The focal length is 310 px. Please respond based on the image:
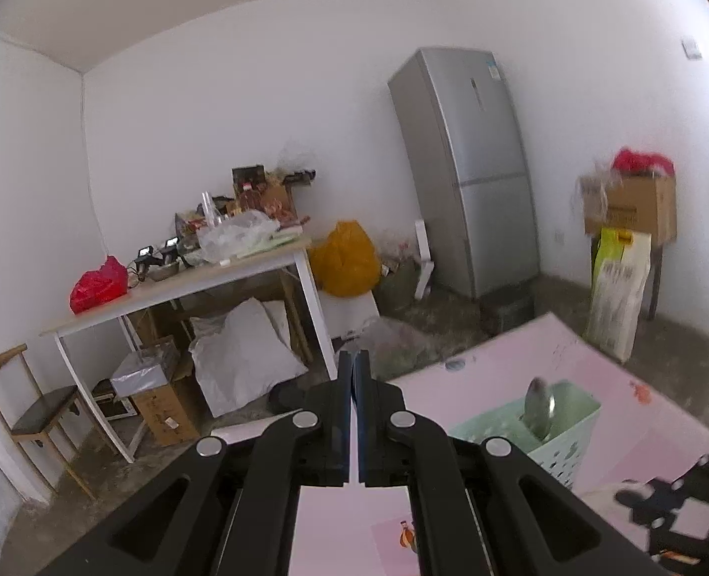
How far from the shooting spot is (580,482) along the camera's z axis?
233 millimetres

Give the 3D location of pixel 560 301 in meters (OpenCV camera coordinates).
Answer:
(1.245, 0.087, 1.549)

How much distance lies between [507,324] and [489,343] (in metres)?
0.870

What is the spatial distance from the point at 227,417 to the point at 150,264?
841 mm

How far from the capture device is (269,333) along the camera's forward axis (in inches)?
58.67

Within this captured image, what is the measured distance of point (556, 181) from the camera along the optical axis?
5.096 feet

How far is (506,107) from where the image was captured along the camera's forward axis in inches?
61.83

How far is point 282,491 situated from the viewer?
0.177 feet

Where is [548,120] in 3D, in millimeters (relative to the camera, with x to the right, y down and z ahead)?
(1198, -1029, 1405)

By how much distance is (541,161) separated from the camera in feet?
5.273

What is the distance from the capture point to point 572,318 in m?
1.351

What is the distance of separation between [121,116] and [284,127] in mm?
1406

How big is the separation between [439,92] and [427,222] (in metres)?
0.945

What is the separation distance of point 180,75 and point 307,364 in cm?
230.2

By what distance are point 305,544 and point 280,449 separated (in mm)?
335

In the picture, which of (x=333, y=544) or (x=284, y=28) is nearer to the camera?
(x=333, y=544)

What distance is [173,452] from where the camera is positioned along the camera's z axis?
107.3 cm

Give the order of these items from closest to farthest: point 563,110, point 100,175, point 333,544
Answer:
point 333,544
point 563,110
point 100,175

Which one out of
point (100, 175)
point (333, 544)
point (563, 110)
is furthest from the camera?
point (100, 175)

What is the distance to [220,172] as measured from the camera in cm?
188.8

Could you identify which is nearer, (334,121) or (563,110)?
(563,110)

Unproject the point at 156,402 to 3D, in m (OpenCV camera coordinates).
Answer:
(-0.866, 0.503, 1.072)

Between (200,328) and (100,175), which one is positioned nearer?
(200,328)
